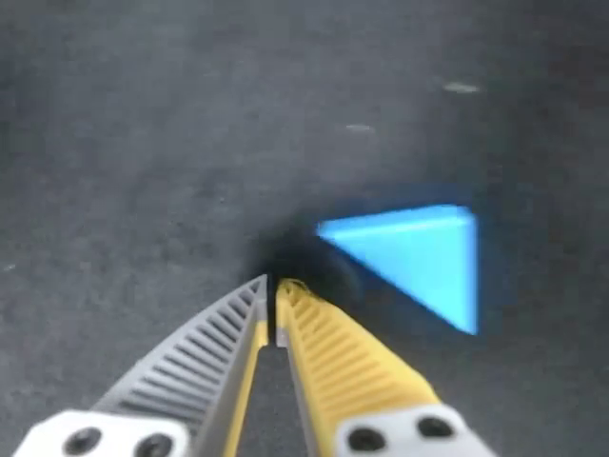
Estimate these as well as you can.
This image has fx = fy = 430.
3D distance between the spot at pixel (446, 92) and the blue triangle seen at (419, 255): 1.8 inches
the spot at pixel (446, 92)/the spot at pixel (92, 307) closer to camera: the spot at pixel (446, 92)
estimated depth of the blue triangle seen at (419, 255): 4.8 inches
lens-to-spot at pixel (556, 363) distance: 5.4 inches
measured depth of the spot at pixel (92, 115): 4.3 inches
